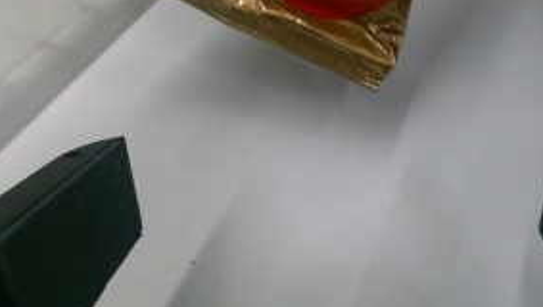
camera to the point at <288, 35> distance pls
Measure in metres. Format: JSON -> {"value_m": 0.120}
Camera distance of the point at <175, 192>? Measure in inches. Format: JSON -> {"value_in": 5.5}
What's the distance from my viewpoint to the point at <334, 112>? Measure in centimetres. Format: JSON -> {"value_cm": 15.5}
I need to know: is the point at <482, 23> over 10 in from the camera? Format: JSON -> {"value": false}
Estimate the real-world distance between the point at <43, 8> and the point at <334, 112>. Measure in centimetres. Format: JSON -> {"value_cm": 12.0}
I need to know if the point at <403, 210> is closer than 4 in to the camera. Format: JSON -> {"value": false}
